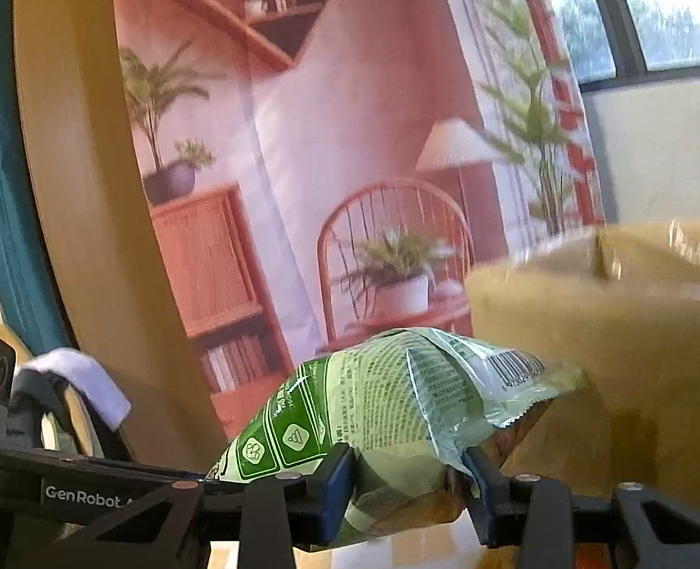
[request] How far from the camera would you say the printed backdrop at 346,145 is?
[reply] 109.7 cm.
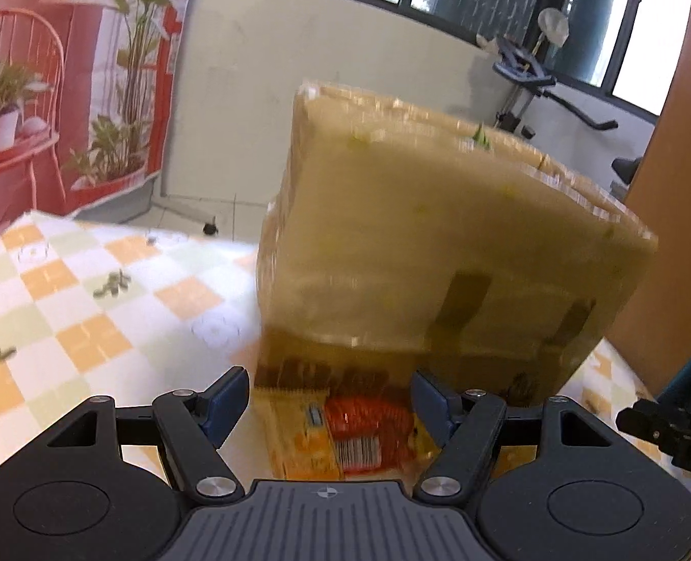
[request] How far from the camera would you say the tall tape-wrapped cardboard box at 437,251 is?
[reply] 21.5 cm.
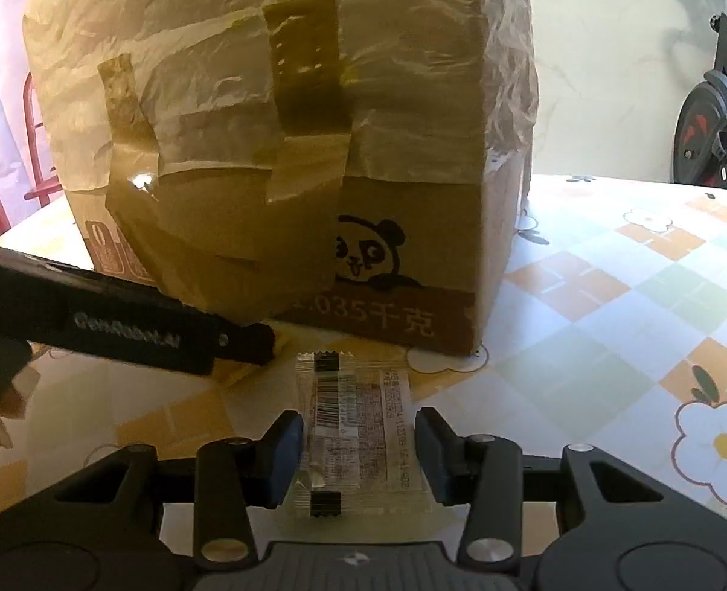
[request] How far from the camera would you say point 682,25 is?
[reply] 101.5 cm.
